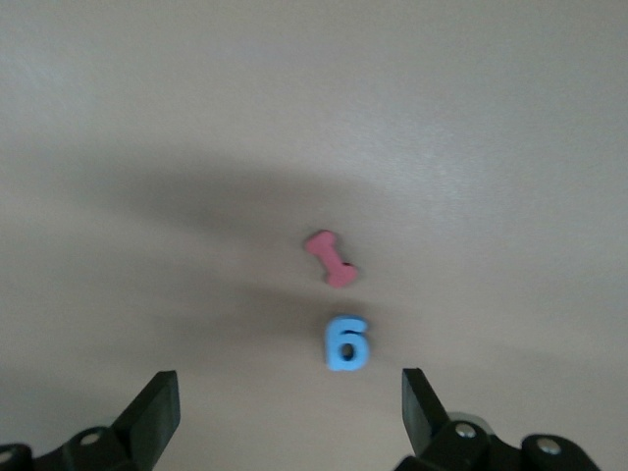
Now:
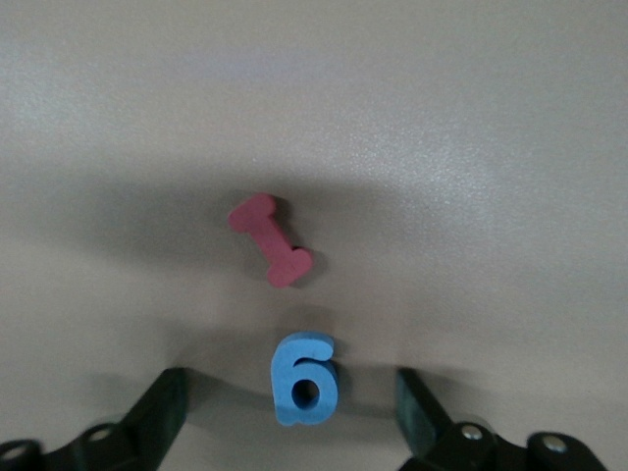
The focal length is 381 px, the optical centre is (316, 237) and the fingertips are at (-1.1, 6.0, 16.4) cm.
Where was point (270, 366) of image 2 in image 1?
[324, 334]
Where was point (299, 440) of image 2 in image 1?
[341, 379]
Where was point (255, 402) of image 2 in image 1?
[312, 352]
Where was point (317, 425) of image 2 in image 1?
[355, 370]
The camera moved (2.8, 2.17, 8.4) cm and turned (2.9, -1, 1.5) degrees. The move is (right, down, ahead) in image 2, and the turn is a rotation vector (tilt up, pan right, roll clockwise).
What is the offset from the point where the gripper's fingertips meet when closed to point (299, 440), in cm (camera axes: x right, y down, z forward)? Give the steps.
Match in image 1: (341, 379)
Lens distortion: small
Without the rotation = (341, 379) rotated by (-2.9, 1, -1.5) degrees = (352, 401)
Shift in x = 352 - 299 = 53 px
Pixels from centre = 352 - 316 = 36 px
Depth = (focal length * move right - pixels from centre * move ahead) / shift = (381 * 2.8 - 36 * 8.4) / 53 = (1066.8 - 302.4) / 53 = 764.4 / 53 = 14.4 cm
Right of the camera = (x - centre x) * depth / focal length = (299 - 316) * 14.4 / 381 = -0.6 cm
Down from the camera = (y - centre y) * depth / focal length = (440 - 237) * 14.4 / 381 = 7.7 cm
From the fingertips = (right, down, depth) - fingertips = (-0.6, 7.7, 14.4) - (-1.1, 6.0, 16.4) = (0.5, 1.7, -2.0) cm
Would closing now pinch that exact spot? maybe
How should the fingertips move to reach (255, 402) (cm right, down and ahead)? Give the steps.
Match in image 1: (312, 352)
Lens distortion: small
Without the rotation = (312, 352) rotated by (-2.9, 1, -1.5) degrees = (322, 373)
Shift in x = 322 - 255 = 67 px
Pixels from centre = 322 - 316 = 6 px
Depth = (focal length * move right - pixels from centre * move ahead) / shift = (381 * 2.8 - 6 * 8.4) / 67 = (1066.8 - 50.4) / 67 = 1016.4 / 67 = 15.2 cm
Right of the camera = (x - centre x) * depth / focal length = (255 - 316) * 15.2 / 381 = -2.4 cm
Down from the camera = (y - centre y) * depth / focal length = (402 - 237) * 15.2 / 381 = 6.6 cm
From the fingertips = (right, down, depth) - fingertips = (-2.4, 6.6, 15.2) - (-1.1, 6.0, 16.4) = (-1.3, 0.6, -1.2) cm
Would closing now pinch that exact spot? yes
